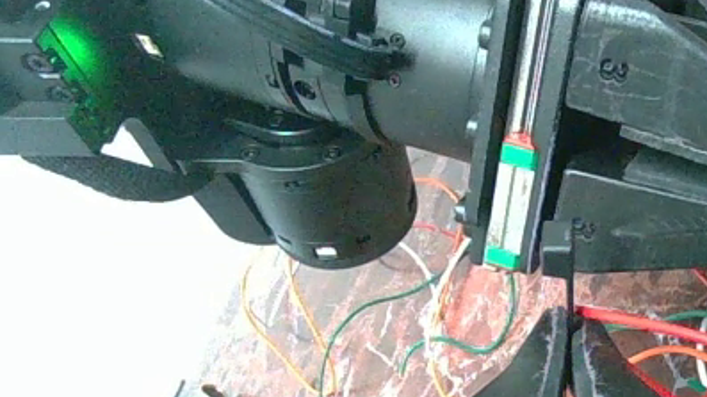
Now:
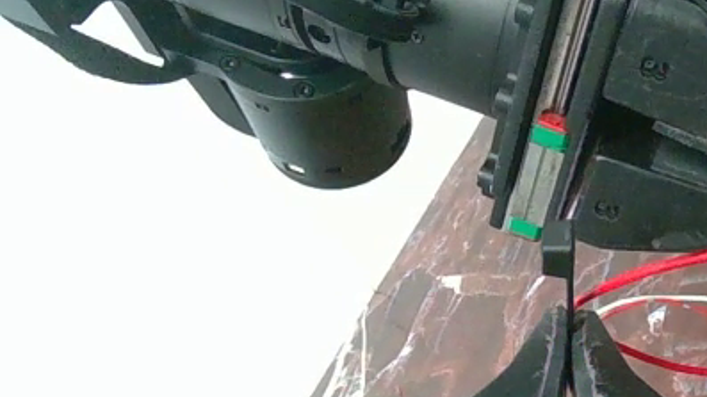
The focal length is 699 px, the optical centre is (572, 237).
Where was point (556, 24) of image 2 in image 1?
moved
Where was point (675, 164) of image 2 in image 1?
moved
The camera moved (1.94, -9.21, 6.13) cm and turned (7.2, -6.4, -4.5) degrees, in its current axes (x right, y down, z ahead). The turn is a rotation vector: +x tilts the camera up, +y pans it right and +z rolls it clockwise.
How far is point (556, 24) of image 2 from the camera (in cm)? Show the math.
Same point in image 1: it moved, so can't triangulate
Estimated depth ≈ 13.3 cm
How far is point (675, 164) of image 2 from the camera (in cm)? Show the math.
Same point in image 1: it moved, so can't triangulate
Estimated depth ≈ 14.0 cm
